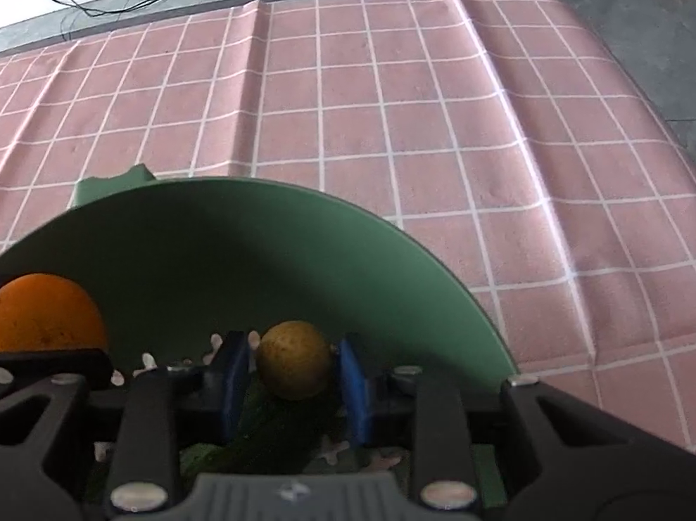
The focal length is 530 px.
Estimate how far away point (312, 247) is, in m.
0.181
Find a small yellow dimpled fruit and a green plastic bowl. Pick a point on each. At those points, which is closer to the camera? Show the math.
Small yellow dimpled fruit: at (293, 356), depth ≈ 14.1 cm
Green plastic bowl: at (184, 261), depth ≈ 19.7 cm
Compare the depths: 14.1 < 19.7
Closer: small yellow dimpled fruit
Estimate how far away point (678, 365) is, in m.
0.184
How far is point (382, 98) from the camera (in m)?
0.330
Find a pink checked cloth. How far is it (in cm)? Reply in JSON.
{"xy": [481, 119], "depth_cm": 30.6}
